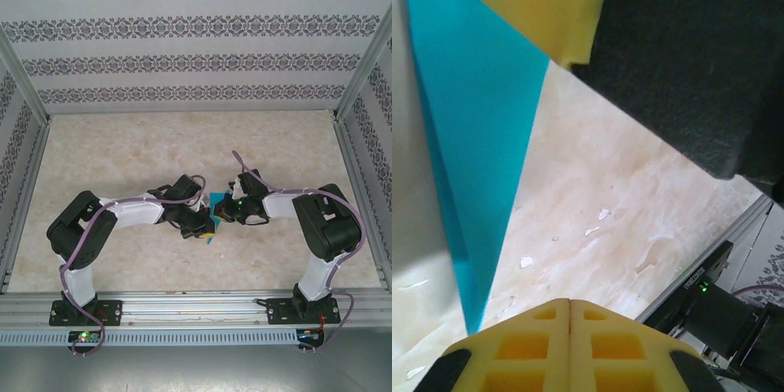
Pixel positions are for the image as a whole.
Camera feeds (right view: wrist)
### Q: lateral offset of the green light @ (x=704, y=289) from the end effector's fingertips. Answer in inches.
Just about 5.8 in right.

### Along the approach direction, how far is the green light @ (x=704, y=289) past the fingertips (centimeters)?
The green light @ (x=704, y=289): 20.3 cm.

